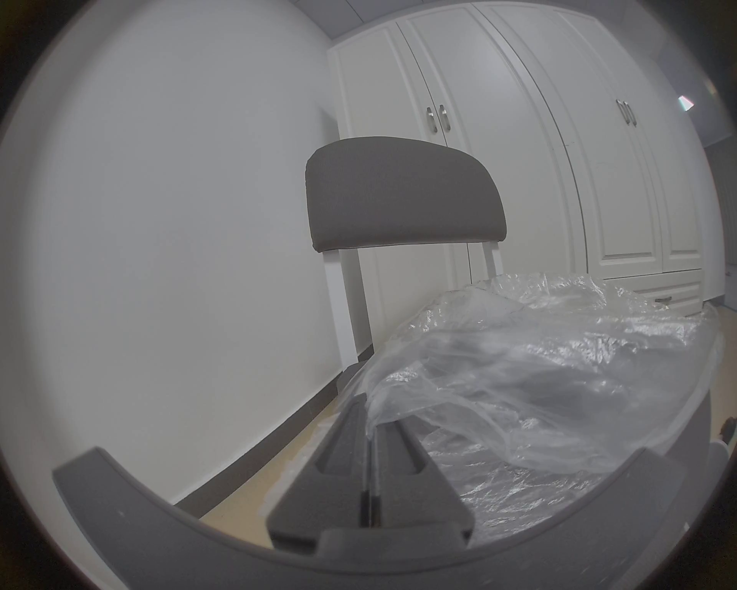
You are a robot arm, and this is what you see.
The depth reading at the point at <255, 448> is 495 mm.
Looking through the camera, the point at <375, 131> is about 621 mm away.
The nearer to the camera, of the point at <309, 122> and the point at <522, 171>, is the point at <522, 171>.
